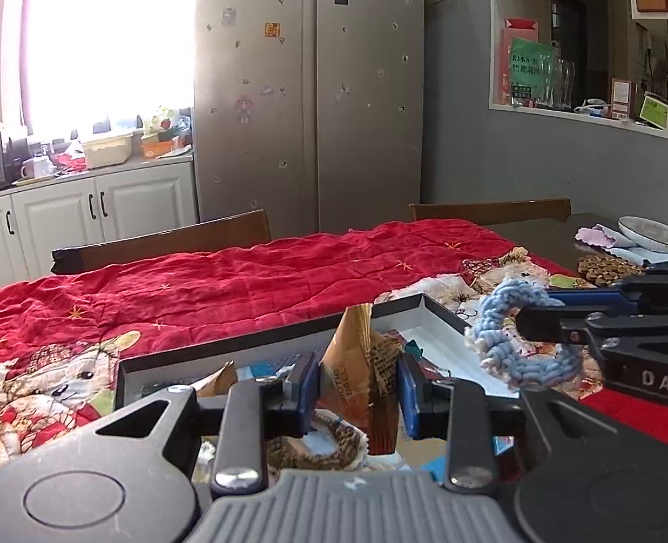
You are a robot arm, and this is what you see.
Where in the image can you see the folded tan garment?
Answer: No folded tan garment in this image
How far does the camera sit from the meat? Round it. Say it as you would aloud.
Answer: No meat in this image
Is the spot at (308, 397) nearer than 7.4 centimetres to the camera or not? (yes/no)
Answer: No
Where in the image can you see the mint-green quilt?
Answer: Not in this picture
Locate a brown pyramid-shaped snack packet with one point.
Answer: (358, 354)
